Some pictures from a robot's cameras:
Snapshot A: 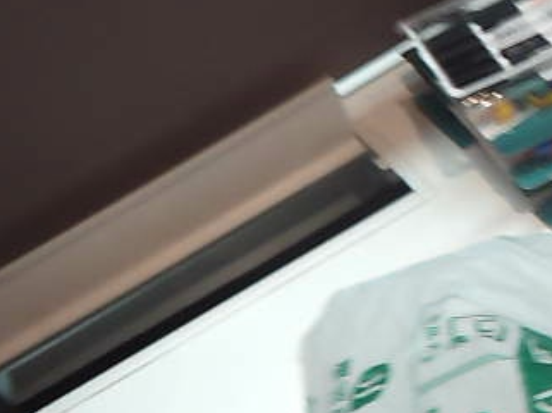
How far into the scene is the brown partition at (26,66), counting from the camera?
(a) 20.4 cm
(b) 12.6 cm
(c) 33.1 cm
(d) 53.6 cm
d
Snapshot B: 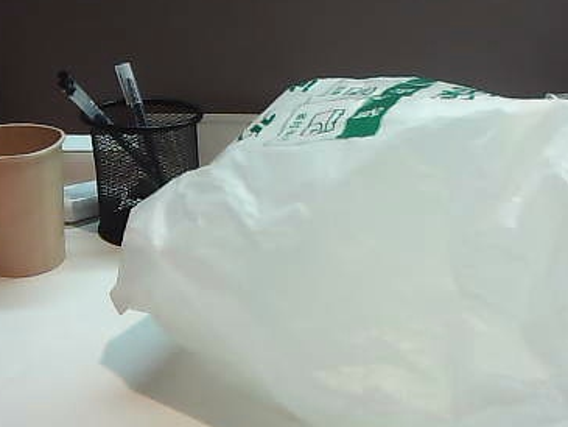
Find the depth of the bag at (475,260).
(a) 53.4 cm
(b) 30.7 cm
b
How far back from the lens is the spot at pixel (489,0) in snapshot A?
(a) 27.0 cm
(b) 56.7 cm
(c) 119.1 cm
b
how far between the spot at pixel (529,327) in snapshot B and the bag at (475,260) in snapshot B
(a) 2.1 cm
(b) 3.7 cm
b
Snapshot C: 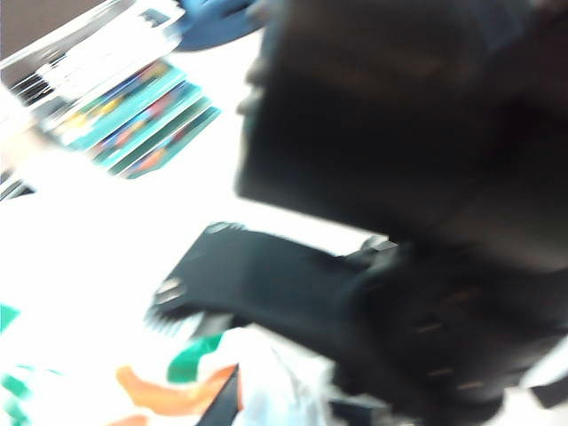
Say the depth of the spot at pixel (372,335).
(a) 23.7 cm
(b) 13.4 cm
b
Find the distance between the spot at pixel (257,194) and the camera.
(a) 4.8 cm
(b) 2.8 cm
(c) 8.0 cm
c
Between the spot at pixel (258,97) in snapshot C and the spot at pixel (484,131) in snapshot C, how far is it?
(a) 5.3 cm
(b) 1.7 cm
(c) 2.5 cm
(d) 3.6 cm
d
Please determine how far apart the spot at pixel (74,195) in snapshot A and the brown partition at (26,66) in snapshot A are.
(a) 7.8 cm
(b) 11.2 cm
b
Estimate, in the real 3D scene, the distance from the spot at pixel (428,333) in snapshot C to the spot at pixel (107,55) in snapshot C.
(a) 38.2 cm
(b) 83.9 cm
a
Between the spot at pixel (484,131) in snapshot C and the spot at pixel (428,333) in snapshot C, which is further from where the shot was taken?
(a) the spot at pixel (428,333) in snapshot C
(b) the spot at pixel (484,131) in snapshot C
a
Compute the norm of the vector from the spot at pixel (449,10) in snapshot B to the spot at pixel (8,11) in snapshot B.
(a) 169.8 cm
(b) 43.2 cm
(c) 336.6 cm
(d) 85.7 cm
b
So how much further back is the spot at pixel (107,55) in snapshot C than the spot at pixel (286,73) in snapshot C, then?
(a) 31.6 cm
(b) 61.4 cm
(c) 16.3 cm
a
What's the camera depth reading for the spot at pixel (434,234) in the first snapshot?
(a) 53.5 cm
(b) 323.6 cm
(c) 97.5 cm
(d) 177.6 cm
a
